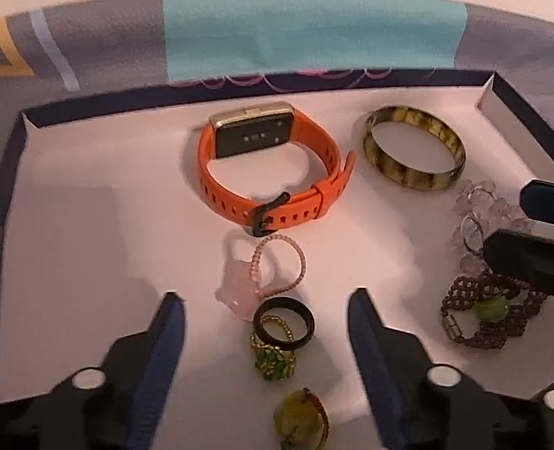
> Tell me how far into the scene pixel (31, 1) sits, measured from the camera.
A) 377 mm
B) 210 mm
B) 210 mm
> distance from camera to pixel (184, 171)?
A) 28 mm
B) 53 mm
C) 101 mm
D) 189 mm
D) 189 mm
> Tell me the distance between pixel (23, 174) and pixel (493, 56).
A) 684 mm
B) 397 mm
B) 397 mm
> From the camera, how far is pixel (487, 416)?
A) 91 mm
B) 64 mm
B) 64 mm
